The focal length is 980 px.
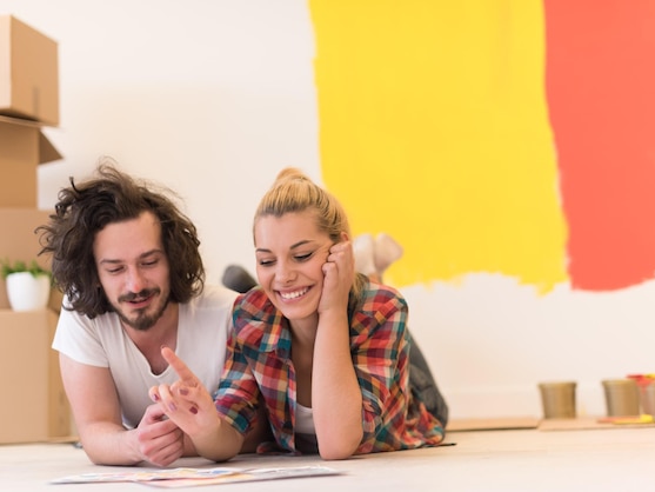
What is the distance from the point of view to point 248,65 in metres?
3.48

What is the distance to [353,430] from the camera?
1.70m

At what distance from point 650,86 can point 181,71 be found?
1604 millimetres

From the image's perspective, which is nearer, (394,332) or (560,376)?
(394,332)

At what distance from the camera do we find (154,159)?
137 inches

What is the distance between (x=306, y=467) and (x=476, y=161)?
6.56 ft

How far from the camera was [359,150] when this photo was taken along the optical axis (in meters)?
3.38

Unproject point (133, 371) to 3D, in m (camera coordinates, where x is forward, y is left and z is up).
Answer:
(1.88, 0.37, -0.24)

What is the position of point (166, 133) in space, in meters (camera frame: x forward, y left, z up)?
(3.48, 0.57, 0.40)

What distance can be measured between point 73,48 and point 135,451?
2226 millimetres

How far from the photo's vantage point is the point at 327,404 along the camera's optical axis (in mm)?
1665

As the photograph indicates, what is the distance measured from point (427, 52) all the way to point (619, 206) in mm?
823

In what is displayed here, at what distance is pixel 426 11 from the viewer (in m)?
3.36

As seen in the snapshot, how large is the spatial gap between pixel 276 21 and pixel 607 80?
115 cm

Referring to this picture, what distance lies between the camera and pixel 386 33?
3.38 m

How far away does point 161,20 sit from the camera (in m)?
3.52

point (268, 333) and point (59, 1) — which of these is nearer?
point (268, 333)

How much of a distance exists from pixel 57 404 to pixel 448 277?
1330 mm

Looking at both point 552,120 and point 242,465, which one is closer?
point 242,465

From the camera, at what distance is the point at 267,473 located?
4.74 feet

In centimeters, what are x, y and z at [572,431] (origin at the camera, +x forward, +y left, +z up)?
(239, -59, -45)
